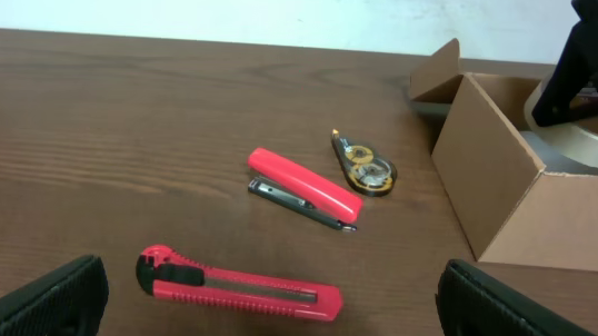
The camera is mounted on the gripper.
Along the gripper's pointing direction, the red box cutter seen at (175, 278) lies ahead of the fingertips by 11.2 cm.
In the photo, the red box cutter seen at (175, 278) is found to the left of the gripper.
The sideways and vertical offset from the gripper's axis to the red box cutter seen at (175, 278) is 6.5 cm left and 11.4 cm down.
